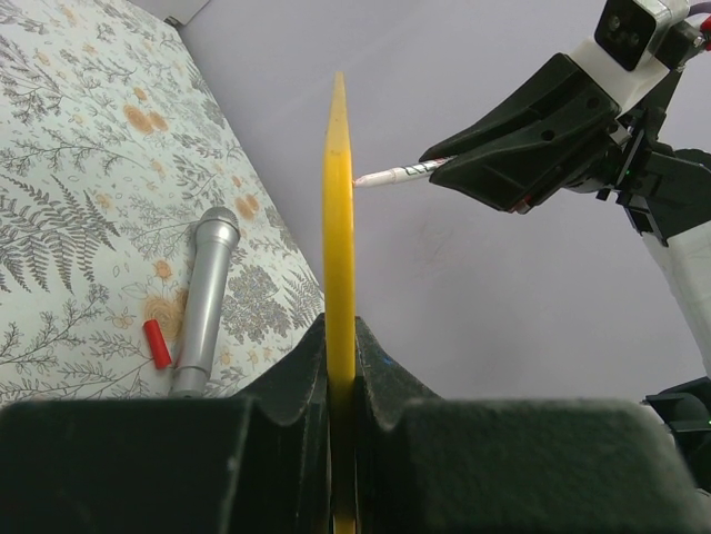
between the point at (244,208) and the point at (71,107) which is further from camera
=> the point at (244,208)
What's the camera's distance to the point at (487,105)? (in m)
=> around 0.672 m
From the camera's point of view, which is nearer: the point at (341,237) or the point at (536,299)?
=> the point at (341,237)
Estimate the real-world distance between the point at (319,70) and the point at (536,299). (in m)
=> around 0.518 m
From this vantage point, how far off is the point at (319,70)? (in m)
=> around 0.732 m
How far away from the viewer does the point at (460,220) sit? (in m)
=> around 0.705 m
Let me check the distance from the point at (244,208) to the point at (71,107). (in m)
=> around 0.259 m
